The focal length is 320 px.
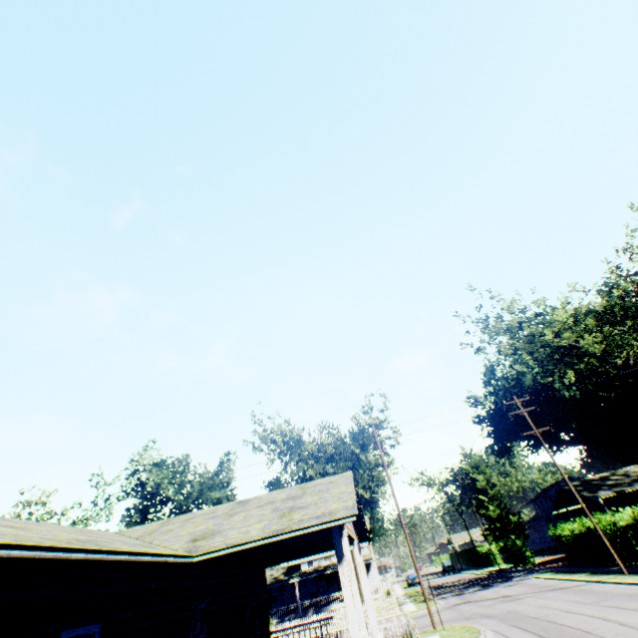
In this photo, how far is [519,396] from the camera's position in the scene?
213ft

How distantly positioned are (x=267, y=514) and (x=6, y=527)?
6369 millimetres

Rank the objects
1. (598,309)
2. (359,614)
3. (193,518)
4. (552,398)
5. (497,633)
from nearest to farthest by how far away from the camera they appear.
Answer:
(359,614) → (193,518) → (497,633) → (598,309) → (552,398)

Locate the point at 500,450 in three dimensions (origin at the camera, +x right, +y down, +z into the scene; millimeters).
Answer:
(41847, 30153, 73375)

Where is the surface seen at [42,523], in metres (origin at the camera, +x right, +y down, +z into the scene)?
(-9.01, 6.67, 10.39)

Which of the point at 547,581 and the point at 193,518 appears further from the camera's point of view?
the point at 547,581

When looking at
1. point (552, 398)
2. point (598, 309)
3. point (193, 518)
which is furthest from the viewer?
point (552, 398)

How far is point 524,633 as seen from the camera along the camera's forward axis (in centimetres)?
1352

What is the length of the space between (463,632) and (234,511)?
45.2 ft

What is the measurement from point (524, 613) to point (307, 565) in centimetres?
3662

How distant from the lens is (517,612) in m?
17.4

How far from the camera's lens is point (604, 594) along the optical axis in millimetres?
16578

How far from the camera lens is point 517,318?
37.4 metres

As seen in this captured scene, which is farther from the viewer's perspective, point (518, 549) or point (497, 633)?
point (518, 549)

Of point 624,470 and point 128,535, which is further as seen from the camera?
point 624,470

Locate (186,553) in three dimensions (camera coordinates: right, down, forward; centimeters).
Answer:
(-331, 588, 799)

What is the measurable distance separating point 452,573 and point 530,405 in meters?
35.0

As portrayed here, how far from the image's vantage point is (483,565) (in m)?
53.8

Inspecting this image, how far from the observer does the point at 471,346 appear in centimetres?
4281

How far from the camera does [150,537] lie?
37.0ft

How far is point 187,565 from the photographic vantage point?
9.66 metres

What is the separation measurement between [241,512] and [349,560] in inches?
159

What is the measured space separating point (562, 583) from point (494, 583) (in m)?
10.9
